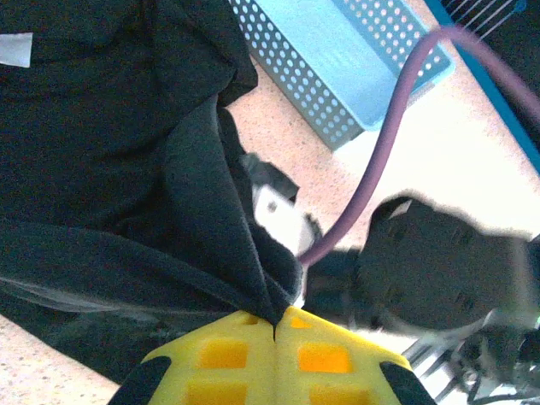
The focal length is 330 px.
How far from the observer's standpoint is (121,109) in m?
0.369

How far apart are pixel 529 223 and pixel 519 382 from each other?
1.447ft

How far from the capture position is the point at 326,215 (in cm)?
42.3

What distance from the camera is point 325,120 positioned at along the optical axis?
0.419 meters

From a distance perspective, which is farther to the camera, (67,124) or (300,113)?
(300,113)

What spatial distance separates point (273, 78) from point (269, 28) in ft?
0.222

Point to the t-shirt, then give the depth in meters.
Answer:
[125, 185], 0.344 meters

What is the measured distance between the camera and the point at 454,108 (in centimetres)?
55.7

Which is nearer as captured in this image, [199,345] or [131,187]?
[199,345]

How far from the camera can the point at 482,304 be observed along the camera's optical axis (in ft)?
0.440

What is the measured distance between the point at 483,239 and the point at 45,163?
0.372 m

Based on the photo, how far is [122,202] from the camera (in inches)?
13.14

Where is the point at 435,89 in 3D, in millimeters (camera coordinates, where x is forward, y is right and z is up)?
(556, 279, 191)

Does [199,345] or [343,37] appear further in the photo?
[343,37]

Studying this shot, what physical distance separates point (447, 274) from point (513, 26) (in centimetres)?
63.7

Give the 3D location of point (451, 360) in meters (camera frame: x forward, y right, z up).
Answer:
(0.419, 0.231, -0.201)

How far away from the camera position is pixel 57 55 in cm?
35.3

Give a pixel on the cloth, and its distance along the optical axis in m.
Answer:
(275, 320), 0.079 m

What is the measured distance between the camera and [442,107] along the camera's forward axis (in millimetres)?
548
